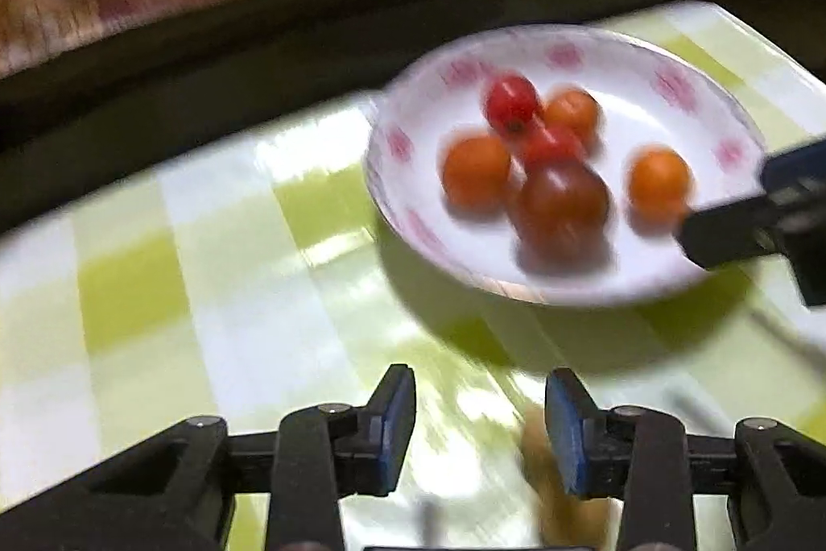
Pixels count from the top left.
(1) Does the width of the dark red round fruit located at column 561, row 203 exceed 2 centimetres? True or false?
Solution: true
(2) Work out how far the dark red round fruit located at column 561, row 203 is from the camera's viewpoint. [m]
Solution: 0.228 metres
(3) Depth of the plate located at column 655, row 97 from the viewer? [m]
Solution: 0.306 metres
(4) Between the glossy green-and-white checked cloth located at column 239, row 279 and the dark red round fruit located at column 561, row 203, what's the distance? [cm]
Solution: 14.5 centimetres
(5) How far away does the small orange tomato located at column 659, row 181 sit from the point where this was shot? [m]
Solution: 0.248 metres
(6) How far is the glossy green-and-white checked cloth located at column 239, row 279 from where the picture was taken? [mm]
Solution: 254 millimetres
